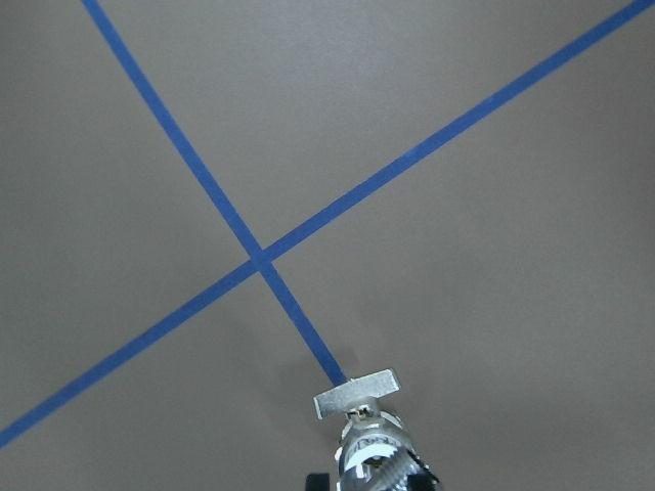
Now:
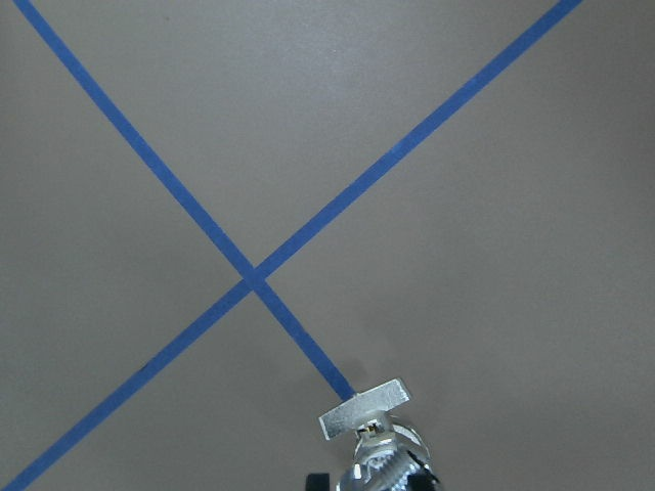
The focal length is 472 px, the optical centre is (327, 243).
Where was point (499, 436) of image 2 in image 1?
[473, 431]
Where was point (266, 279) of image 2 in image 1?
[272, 262]
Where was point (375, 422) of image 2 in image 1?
[365, 407]
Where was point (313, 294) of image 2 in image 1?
[316, 281]
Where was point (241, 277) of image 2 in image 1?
[248, 257]
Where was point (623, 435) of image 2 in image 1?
[584, 441]
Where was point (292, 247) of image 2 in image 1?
[301, 234]
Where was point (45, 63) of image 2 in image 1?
[75, 23]
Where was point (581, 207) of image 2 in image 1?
[574, 230]
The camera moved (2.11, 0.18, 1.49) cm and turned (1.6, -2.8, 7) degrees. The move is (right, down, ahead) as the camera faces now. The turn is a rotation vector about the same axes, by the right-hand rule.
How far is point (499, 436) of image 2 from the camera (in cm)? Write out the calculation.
Same point in image 1: (473, 431)
Lens distortion: small
Without the rotation = (473, 431) rotated by (-1.6, 2.8, -7) degrees = (524, 429)
Disparity in x = 524 - 499 = 25 px
Pixels from centre = 524 - 327 = 197 px
Depth = (focal length × move right - pixels from centre × move ahead) / disparity = (472 × 2.11 - 197 × 1.49) / 25 = (995.92 - 293.53) / 25 = 702.39 / 25 = 28.1 cm
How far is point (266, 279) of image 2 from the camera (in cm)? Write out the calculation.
Same point in image 1: (272, 262)
Lens distortion: small
Without the rotation = (272, 262) rotated by (-1.6, 2.8, -7) degrees = (299, 280)
Disparity in x = 299 - 266 = 33 px
Pixels from centre = 299 - 327 = -28 px
Depth = (focal length × move right - pixels from centre × move ahead) / disparity = (472 × 2.11 - (-28) × 1.49) / 33 = (995.92 - (-41.72)) / 33 = 1037.64 / 33 = 31.4 cm
